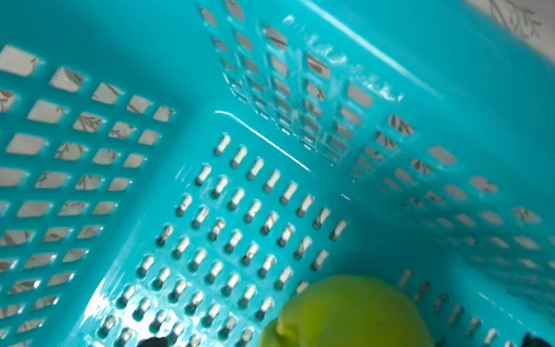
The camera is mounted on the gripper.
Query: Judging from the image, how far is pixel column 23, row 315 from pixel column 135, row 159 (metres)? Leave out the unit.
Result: 0.068
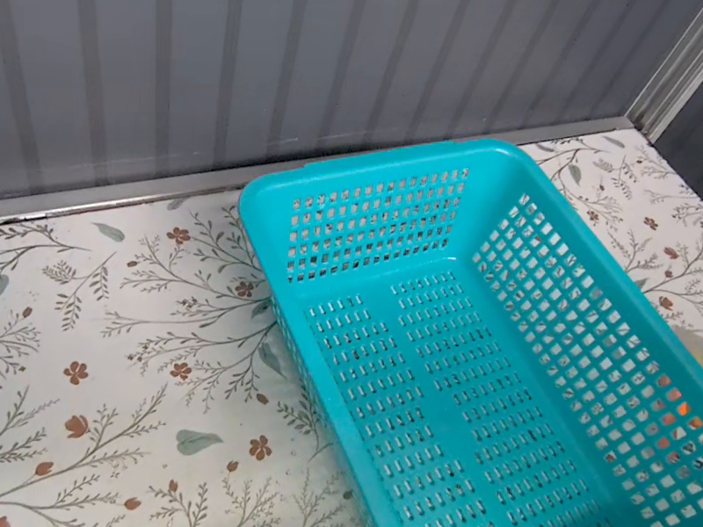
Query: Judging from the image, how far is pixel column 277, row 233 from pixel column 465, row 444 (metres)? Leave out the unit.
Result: 0.209
